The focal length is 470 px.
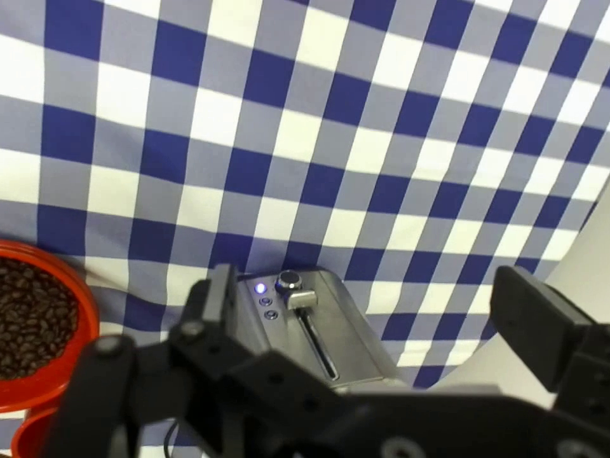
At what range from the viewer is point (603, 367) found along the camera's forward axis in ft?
0.330

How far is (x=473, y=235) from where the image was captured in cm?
58.1

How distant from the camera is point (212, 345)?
110mm

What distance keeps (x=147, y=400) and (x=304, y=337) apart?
299mm

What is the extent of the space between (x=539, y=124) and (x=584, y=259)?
0.267 m

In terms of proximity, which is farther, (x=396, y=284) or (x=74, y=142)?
(x=396, y=284)

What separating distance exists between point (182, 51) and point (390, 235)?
0.971ft

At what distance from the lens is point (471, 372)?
27.24 inches

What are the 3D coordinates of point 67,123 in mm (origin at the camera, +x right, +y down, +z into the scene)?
(-197, -88, 374)

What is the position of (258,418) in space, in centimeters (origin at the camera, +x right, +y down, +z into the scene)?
(-0.9, 3.7, 9.1)

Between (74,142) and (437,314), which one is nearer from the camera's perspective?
(74,142)

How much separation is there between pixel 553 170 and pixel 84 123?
52.1 centimetres

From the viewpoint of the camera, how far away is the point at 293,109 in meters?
0.437

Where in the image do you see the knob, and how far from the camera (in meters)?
(288, 280), 0.455 meters

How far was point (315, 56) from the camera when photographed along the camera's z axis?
0.422 metres

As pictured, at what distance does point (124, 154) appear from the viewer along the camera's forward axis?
0.401m

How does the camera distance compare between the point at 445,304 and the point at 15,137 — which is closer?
the point at 15,137

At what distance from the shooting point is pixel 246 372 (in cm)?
9.4
